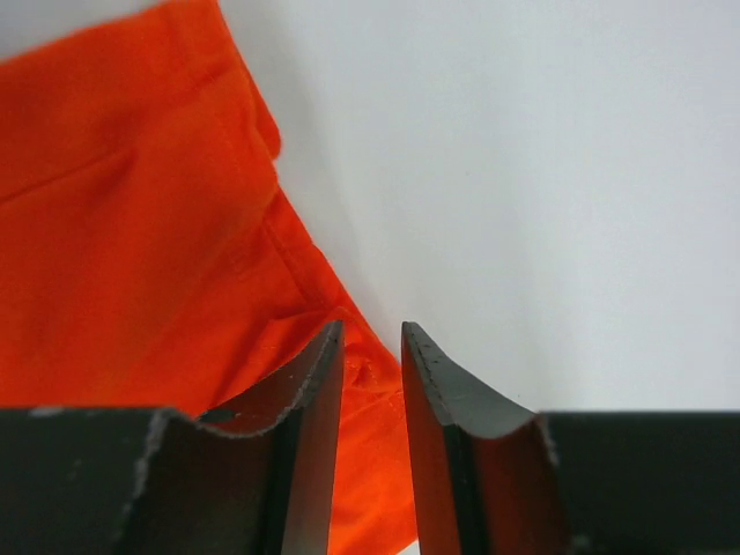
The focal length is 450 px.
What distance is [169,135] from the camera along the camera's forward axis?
0.150m

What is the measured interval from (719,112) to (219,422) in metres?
0.347

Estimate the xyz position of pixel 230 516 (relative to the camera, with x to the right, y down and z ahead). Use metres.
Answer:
(-0.016, 0.027, 0.049)

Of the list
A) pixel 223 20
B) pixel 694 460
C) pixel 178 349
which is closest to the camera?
pixel 694 460

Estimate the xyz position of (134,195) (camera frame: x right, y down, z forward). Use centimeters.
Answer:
(-8.0, -2.5, 15.2)

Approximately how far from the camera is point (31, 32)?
0.459 feet

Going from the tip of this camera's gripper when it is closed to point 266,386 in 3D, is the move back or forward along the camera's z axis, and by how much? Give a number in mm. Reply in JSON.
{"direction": "back", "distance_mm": 57}

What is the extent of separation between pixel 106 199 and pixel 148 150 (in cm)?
2.1

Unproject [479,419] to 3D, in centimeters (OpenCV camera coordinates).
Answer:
(1.7, 2.4, 7.3)

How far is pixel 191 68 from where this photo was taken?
0.146 meters

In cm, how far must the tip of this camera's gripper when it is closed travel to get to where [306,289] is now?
4.7

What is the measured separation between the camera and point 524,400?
0.882 ft

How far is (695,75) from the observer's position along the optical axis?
0.884 ft

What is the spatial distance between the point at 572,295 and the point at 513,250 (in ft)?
0.185

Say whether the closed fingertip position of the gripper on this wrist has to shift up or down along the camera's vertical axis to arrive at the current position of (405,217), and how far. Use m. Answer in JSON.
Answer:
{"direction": "up", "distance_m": 0.041}

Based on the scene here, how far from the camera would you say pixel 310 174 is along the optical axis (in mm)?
184

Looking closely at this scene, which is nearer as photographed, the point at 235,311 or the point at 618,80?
the point at 235,311

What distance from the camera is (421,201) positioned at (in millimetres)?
207

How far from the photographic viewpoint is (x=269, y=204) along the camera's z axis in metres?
0.172

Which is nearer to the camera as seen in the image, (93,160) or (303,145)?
(93,160)

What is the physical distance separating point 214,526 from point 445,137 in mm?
188

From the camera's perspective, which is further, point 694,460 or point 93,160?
point 93,160

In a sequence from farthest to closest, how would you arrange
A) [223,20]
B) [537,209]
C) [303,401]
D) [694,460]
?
1. [537,209]
2. [223,20]
3. [303,401]
4. [694,460]

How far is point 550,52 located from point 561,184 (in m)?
0.064

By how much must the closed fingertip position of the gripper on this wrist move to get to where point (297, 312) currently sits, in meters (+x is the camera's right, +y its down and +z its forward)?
(-0.030, 0.000, 0.037)

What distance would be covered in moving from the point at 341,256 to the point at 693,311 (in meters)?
0.285

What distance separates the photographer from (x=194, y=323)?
17.2 cm
